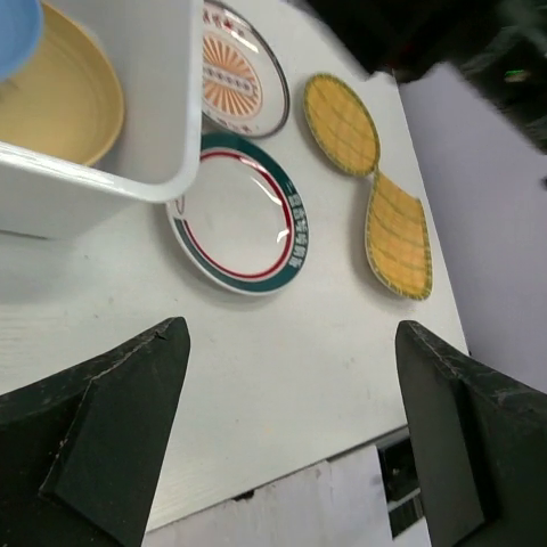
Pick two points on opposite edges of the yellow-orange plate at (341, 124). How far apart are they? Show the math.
Actual span ≈ 17.6 cm
Edges: (317, 76), (366, 174)
Span in the image = √((366 − 317)² + (174 − 76)²) = 110 px
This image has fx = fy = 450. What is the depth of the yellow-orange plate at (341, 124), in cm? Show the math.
Depth = focal length × actual span / span in the image = 450 × 17.6 / 110 = 72.0 cm
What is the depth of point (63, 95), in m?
0.376
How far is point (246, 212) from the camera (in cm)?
55.2
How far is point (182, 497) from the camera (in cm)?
40.6
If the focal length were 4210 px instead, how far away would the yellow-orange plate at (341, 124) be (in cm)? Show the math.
Depth = focal length × actual span / span in the image = 4210 × 17.6 / 110 = 673.6 cm
